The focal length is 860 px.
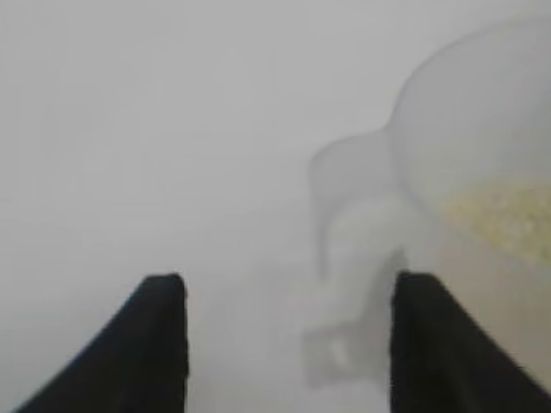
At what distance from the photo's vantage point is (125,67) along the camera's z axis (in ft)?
1.02

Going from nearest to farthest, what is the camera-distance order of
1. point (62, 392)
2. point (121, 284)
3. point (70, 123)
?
point (62, 392) → point (121, 284) → point (70, 123)

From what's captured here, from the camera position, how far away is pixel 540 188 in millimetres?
249

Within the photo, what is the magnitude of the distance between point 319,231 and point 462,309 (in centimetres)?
14.0

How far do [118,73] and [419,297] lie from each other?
21.9 centimetres

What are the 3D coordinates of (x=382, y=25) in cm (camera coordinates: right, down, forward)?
(3.9, -6.7, 31.1)

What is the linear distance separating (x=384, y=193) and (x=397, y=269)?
0.03 meters

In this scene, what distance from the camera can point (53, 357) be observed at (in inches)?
9.02

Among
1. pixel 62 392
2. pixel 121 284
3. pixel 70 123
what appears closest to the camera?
pixel 62 392

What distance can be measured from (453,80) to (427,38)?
0.03 meters

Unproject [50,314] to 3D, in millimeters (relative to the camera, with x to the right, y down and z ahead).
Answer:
(-61, 29, 239)

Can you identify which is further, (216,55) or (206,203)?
(216,55)

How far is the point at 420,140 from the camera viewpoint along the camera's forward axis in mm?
269

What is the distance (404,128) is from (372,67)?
0.110ft

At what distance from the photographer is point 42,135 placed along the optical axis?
0.29m

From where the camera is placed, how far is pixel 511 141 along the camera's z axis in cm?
26.4

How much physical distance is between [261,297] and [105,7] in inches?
6.31

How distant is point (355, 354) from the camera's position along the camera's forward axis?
220 millimetres

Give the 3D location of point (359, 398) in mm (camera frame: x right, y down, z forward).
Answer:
(20, 46, 211)

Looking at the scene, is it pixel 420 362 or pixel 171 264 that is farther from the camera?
pixel 171 264

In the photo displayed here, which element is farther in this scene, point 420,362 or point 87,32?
point 87,32

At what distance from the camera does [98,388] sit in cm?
9.0

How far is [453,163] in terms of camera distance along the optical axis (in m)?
0.26
